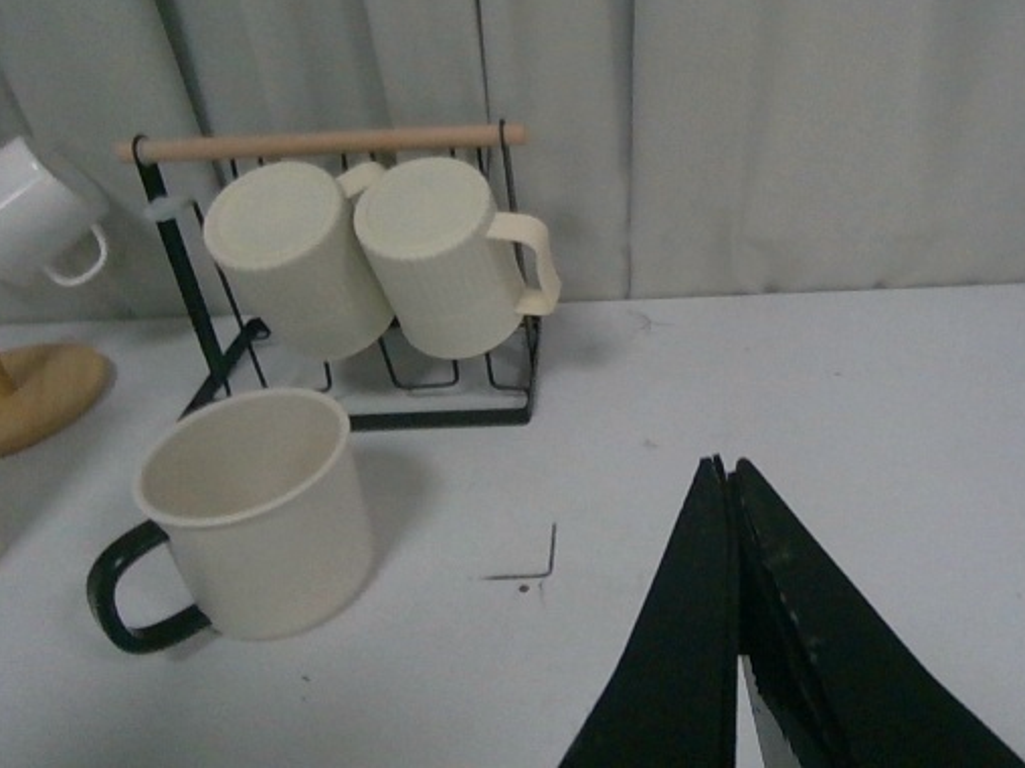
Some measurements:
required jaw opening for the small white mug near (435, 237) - 8.9cm
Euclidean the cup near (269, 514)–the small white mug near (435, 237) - 15.7cm
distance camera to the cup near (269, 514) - 34.3cm
